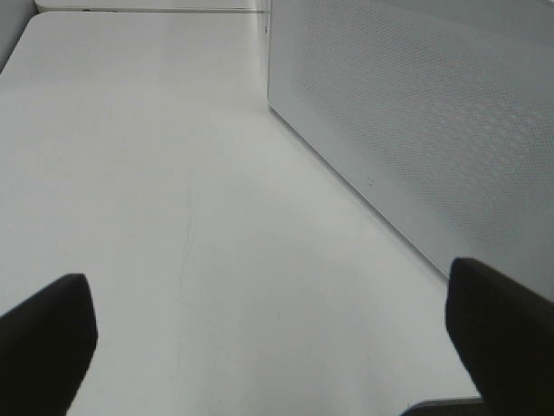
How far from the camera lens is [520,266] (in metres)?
0.319

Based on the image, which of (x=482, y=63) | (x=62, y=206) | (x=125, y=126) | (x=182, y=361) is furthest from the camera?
(x=125, y=126)

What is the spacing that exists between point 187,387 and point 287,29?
335 mm

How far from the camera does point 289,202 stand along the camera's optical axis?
0.456 meters

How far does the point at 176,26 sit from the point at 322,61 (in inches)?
13.04

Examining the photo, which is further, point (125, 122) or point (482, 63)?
point (125, 122)

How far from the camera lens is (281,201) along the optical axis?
457 mm

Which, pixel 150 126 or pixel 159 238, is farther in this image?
pixel 150 126

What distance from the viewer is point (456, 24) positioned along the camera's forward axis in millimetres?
278

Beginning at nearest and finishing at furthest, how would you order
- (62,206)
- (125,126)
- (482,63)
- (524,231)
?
1. (482,63)
2. (524,231)
3. (62,206)
4. (125,126)

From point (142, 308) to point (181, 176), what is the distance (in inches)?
5.91

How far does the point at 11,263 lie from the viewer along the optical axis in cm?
40.4

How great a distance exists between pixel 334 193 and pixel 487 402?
36.4 cm

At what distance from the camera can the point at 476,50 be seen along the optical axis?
0.274 meters

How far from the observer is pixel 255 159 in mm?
492

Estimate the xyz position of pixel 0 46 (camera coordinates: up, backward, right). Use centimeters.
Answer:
(21.3, -58.4, -36.5)

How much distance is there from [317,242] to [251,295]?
0.082 m

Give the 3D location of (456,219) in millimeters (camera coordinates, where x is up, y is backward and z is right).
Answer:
(-9, -353, 140)

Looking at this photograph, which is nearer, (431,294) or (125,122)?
(431,294)

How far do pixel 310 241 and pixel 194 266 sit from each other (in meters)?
0.111

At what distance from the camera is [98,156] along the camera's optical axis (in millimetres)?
487

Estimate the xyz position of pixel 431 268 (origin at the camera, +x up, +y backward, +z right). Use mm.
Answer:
(-55, -415, 141)

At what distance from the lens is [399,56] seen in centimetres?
33.0
